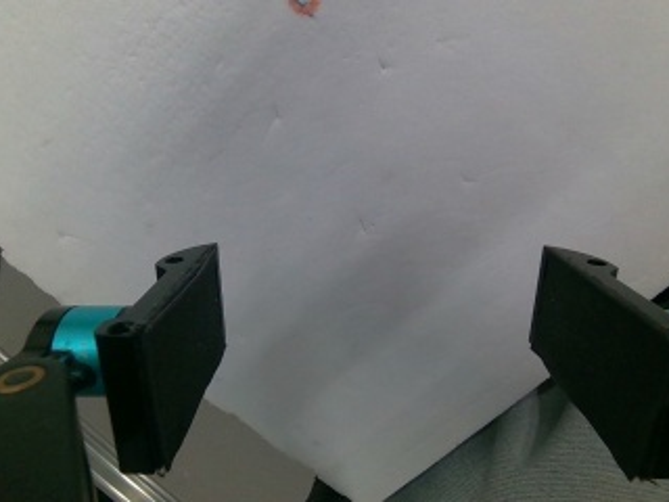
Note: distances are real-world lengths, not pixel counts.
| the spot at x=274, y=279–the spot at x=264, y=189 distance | 3.5 cm |
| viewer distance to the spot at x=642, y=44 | 14.6 cm |
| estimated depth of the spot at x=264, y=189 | 16.7 cm |
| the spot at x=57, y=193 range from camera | 17.4 cm |
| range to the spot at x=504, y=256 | 16.7 cm |
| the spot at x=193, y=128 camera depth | 16.3 cm |
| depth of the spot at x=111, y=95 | 16.3 cm |
